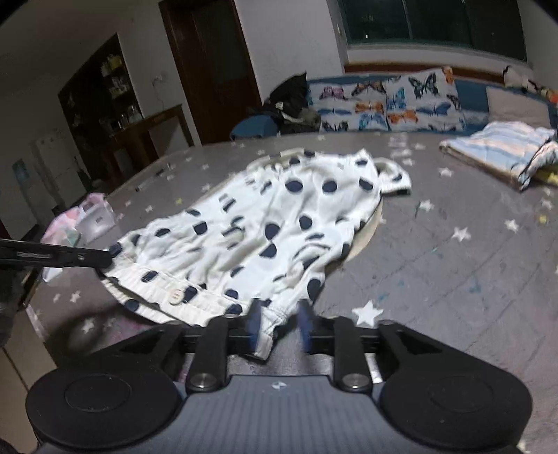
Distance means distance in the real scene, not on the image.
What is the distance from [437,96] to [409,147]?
149.1cm

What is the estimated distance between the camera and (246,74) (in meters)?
2.13

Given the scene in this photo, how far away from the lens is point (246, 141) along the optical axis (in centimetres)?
69.6

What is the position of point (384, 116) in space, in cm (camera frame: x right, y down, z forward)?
(74.7, -87.2, 156.5)

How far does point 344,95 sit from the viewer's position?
165.9 centimetres

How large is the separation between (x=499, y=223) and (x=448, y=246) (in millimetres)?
99

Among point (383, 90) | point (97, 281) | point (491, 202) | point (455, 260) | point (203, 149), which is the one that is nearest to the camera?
point (455, 260)

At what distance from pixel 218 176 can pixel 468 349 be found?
20.16 inches

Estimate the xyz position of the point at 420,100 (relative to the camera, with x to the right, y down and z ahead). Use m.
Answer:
(0.999, -0.985, 1.427)

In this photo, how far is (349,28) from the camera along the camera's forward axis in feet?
6.35

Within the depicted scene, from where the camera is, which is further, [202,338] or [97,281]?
[97,281]

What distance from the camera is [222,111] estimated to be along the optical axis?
2481mm

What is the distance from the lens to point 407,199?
0.32 meters

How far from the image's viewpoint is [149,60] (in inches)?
86.17

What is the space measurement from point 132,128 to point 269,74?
1369 mm

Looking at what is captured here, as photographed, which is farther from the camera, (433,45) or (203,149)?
(433,45)

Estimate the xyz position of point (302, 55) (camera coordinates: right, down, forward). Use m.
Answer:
(0.207, -1.556, 1.772)

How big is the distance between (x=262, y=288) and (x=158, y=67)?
3.13m

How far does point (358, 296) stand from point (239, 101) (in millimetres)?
2613

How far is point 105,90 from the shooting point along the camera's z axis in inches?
103.71

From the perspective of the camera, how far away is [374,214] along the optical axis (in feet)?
1.01

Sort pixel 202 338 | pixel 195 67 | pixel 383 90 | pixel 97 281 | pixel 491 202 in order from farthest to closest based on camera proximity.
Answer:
pixel 195 67, pixel 383 90, pixel 97 281, pixel 491 202, pixel 202 338

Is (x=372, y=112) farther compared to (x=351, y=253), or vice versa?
(x=372, y=112)
